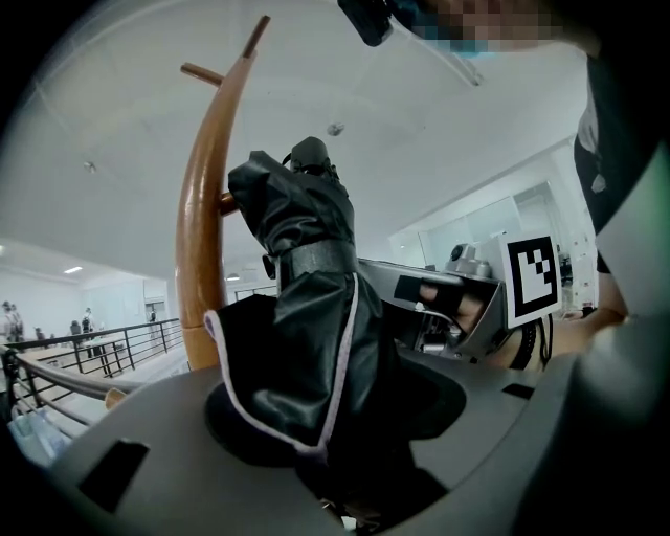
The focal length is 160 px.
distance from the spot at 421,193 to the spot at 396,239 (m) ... 1.7
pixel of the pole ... 204,242
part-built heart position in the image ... not in this picture
